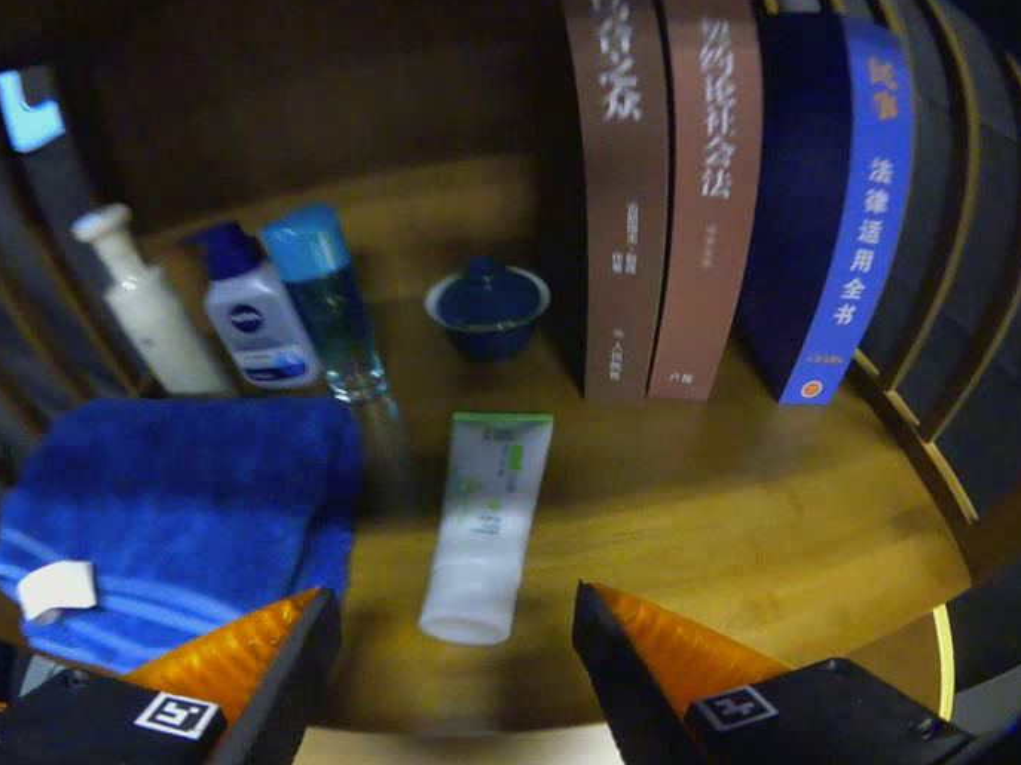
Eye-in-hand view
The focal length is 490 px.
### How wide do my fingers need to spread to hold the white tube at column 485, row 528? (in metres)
0.04m

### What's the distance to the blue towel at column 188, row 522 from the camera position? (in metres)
0.18m

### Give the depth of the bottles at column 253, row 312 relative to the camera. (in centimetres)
27cm

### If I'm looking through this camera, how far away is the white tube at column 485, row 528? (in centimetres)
22cm

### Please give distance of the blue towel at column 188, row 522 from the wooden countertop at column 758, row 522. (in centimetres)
26cm

